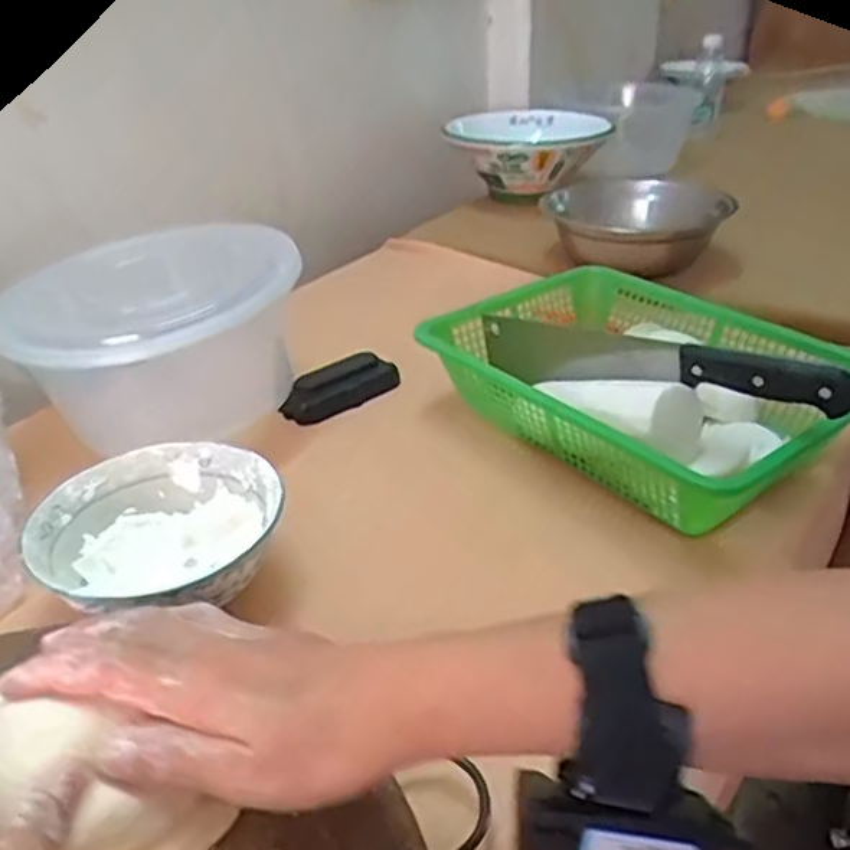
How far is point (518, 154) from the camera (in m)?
1.098
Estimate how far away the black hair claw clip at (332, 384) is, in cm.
70.7
